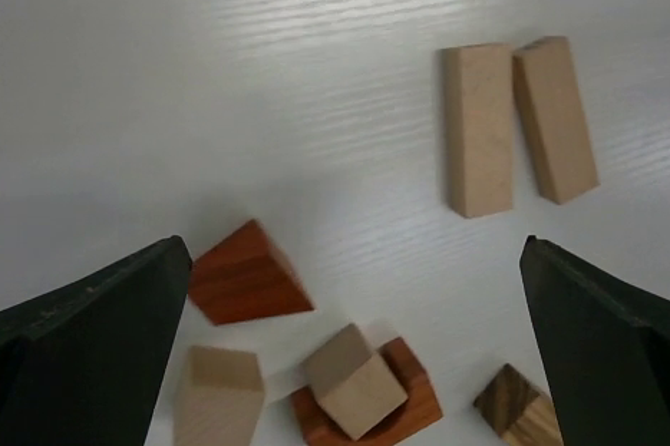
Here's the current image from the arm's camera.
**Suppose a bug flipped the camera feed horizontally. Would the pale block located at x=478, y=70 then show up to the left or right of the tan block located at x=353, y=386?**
Left.

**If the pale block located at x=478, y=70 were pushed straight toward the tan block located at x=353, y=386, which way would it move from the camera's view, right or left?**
Left.

